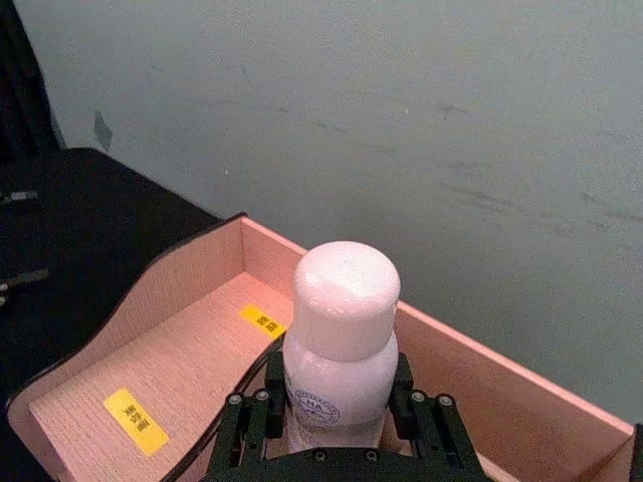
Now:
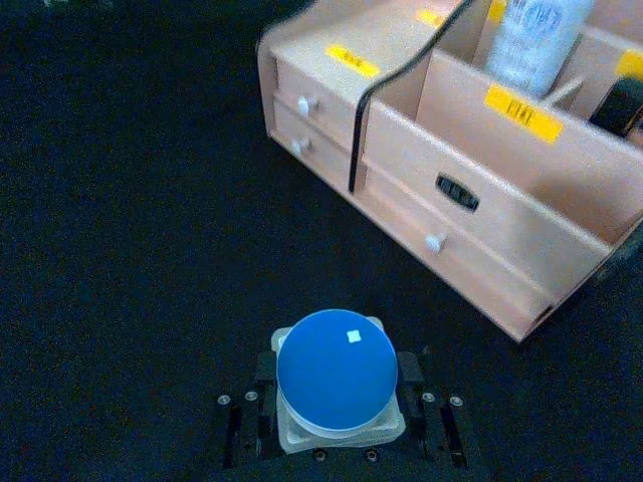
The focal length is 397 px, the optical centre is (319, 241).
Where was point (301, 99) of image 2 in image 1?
out of view
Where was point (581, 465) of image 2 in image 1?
out of view
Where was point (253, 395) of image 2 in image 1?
on the gripper
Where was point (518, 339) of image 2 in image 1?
out of view
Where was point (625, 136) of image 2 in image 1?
out of view
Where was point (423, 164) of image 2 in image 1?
out of view
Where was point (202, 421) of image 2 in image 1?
out of view
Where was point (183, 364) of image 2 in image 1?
out of view
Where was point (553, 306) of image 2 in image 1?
out of view
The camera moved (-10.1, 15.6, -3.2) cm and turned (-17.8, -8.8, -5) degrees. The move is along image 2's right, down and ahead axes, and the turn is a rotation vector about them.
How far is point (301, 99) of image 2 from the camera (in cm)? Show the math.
Same point in image 1: out of view, so can't triangulate
Depth ≈ 30.0 cm
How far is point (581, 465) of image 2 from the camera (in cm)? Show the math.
Same point in image 1: out of view, so can't triangulate
Depth ≈ 21.1 cm
